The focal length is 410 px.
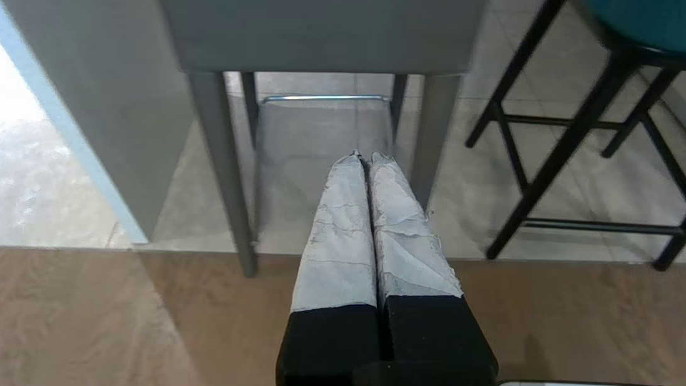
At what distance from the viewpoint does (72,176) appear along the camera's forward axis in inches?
43.27

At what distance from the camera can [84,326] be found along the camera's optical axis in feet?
2.783

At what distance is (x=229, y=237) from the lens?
99.9 cm

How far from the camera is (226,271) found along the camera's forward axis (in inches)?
37.04

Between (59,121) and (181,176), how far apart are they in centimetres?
45.2

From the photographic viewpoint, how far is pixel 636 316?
3.023 ft

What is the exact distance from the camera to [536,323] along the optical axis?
2.967 feet

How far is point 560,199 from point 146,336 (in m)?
1.083

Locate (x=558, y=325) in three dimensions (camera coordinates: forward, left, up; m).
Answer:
(0.904, -0.468, -0.288)

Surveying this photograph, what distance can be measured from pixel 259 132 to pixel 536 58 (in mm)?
1084

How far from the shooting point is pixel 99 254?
950mm

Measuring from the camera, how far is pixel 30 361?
801 mm

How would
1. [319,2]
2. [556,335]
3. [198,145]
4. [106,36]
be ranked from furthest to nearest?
[198,145]
[556,335]
[106,36]
[319,2]

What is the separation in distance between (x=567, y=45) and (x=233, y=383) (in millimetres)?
1668

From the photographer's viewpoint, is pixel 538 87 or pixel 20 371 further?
pixel 538 87

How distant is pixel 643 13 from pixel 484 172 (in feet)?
2.114

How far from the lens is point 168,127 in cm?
106.0

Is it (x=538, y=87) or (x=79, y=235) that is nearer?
(x=79, y=235)

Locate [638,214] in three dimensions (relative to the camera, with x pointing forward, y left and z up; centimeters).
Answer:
(110.2, -78.1, -5.8)

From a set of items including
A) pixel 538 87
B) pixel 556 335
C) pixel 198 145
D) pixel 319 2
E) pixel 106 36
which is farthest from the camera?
pixel 538 87

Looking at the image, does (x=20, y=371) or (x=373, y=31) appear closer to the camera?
(x=373, y=31)

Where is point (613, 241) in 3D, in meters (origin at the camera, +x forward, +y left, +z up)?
(1.044, -0.678, -0.122)

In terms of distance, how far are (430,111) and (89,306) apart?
0.830 meters
